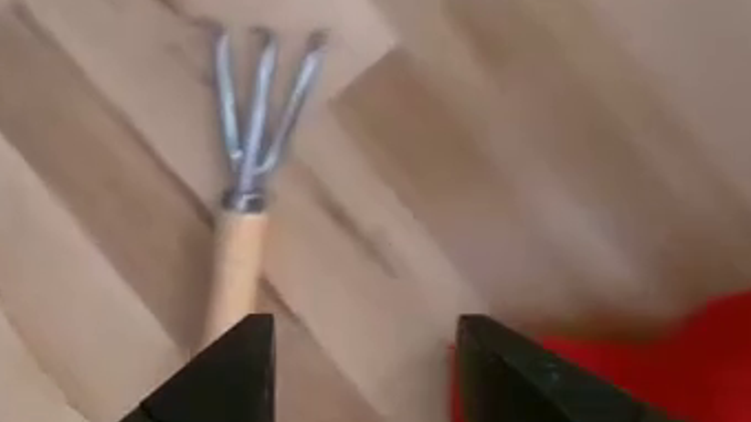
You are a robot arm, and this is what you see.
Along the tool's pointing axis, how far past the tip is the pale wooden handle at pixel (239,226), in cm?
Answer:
14.1
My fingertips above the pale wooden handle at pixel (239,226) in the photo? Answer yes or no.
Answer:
no
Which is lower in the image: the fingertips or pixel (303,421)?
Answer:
pixel (303,421)
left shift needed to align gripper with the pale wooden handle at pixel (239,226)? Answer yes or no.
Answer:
yes
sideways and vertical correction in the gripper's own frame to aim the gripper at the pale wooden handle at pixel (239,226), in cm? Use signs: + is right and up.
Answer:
[-3.5, -3.8]
